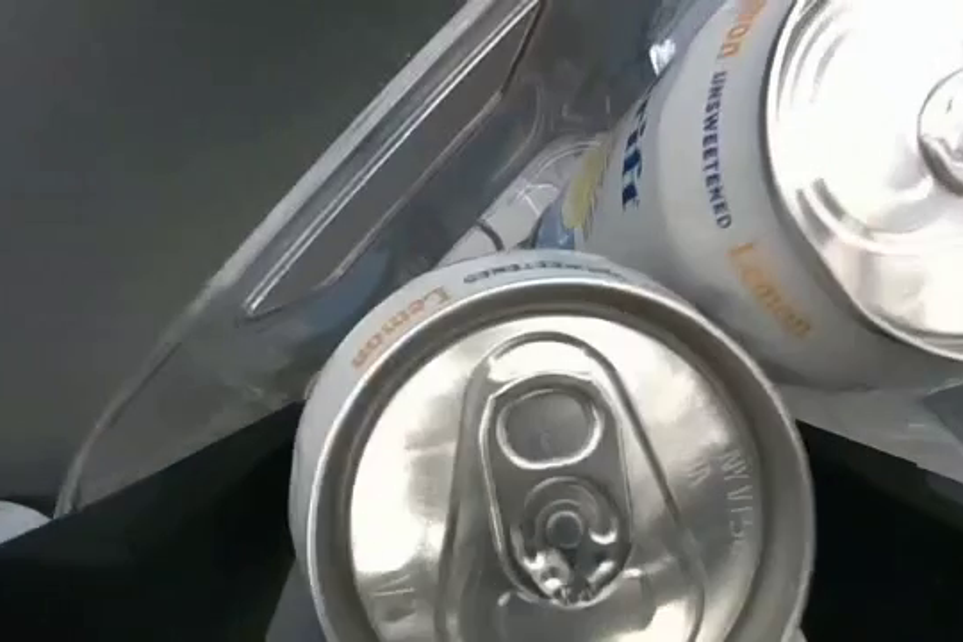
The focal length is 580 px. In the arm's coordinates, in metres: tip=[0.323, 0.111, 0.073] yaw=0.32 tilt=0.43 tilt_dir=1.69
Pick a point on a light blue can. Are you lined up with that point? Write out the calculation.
Light blue can: pixel (555, 466)
Where the gripper would land: (525, 427)
Gap right in the image ≈ -0.003 m
Gap up in the image ≈ -0.001 m
Image right, in the arm's axes = (cos(yaw), sin(yaw)) = (cos(0.32), sin(0.32)) = (0.949, 0.315)
Image up, in the arm's axes = (-sin(yaw), cos(yaw)) = (-0.315, 0.949)
Move = gap right × image right + gap up × image up = -0.003 × (0.949, 0.315) + (-0.001) × (-0.315, 0.949) = (-0.003, -0.002) m
New position = tip + move = (0.323, 0.111) + (-0.003, -0.002) = (0.320, 0.109) m
Distance to move = √((-0.003)² + (-0.002)²) = 0.004 m
Lined up (within 0.02 m)? 0.004 < 0.02, so yes
